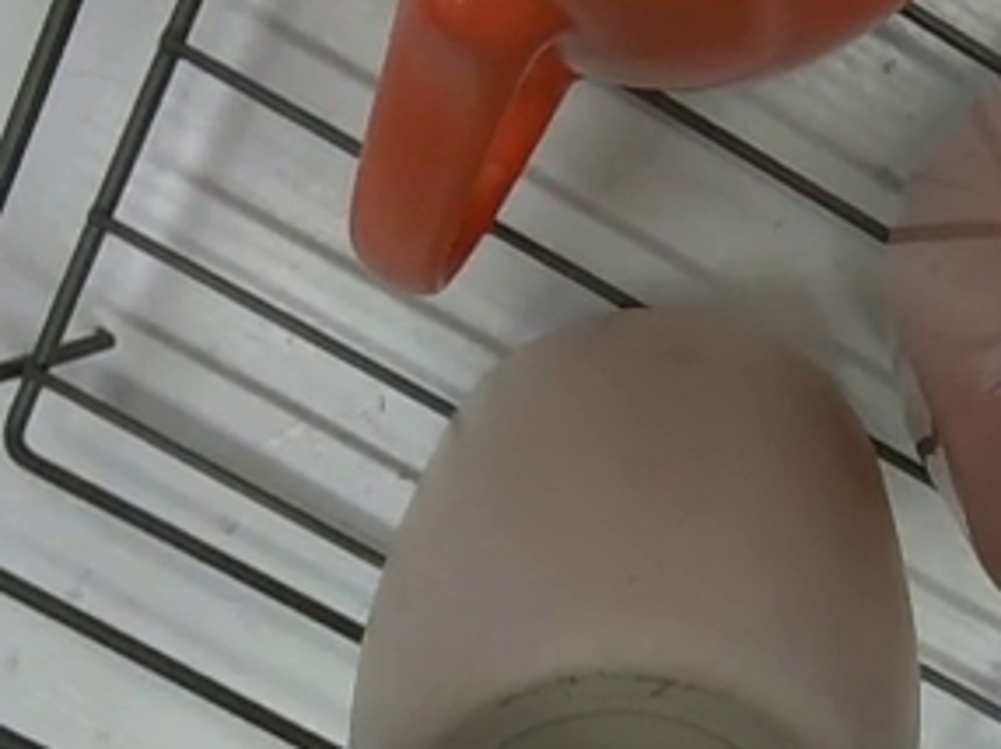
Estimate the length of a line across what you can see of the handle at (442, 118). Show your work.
True size ~ 1.7 cm
Edges: (374, 102), (537, 142)
Size in pixels = sqrt((537 - 374)**2 + (142 - 102)**2) = 168 px
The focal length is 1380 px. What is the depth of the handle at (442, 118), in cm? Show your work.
Distance from the camera = focal length * true size / size in pixels = 1380 * 1.7 / 168 = 14.0 cm
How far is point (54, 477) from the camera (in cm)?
26.4
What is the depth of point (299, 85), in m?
0.237
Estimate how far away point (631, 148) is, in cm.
23.7
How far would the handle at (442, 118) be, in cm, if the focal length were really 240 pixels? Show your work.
Distance from the camera = focal length * true size / size in pixels = 240 * 1.7 / 168 = 2.4 cm
